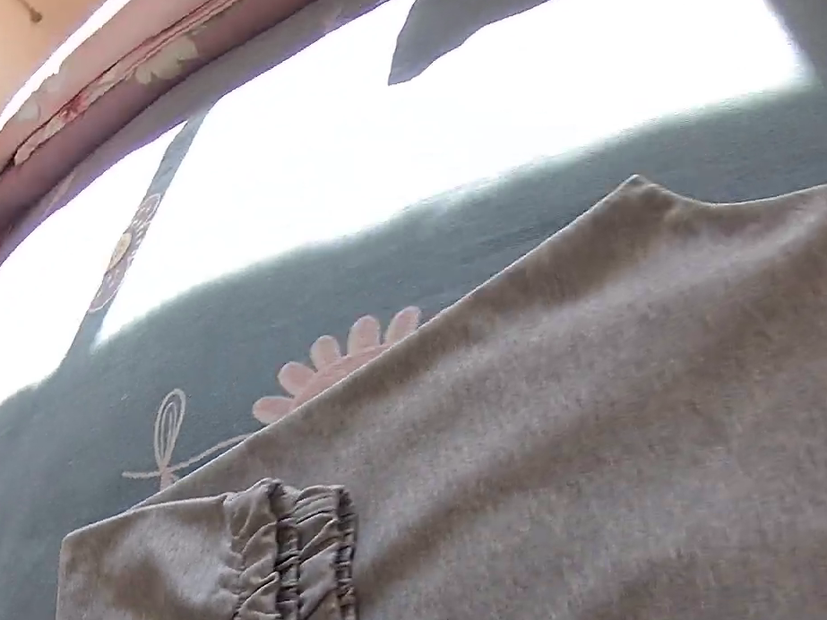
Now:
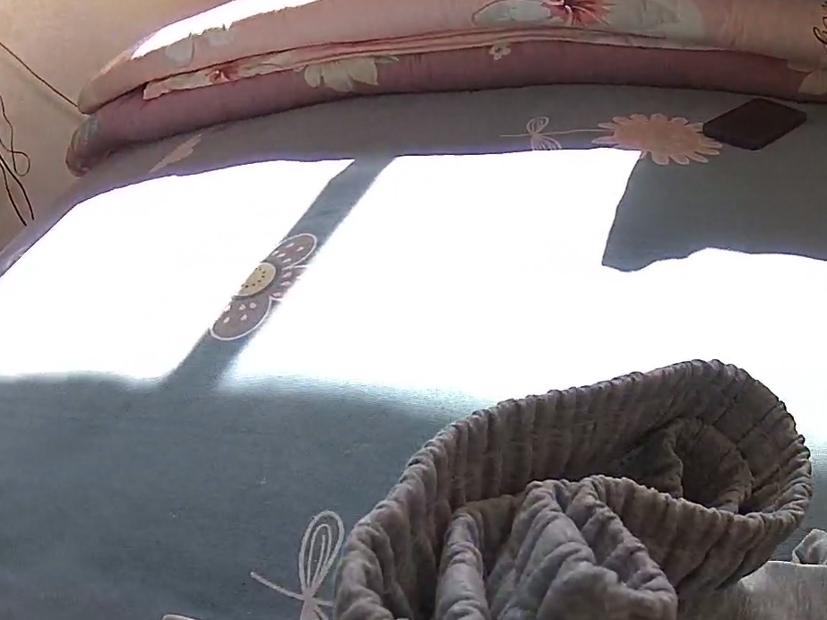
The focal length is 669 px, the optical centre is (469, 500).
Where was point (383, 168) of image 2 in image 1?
[208, 113]
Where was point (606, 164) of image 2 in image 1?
[389, 11]
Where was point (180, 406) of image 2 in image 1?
[70, 377]
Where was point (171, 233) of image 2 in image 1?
[57, 255]
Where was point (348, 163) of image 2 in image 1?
[181, 126]
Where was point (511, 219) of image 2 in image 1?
[309, 94]
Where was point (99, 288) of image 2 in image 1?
[11, 329]
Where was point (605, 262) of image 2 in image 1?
[391, 80]
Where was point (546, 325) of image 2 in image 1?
[339, 154]
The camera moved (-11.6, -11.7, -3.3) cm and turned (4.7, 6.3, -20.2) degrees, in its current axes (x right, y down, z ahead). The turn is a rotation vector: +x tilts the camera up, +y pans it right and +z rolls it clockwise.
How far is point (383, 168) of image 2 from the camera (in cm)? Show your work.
In image 1: (208, 113)
Lens distortion: too large to triangulate
Estimated depth: about 70.8 cm
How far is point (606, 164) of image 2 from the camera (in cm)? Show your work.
In image 1: (389, 11)
Lens distortion: too large to triangulate
Estimated depth: about 63.2 cm
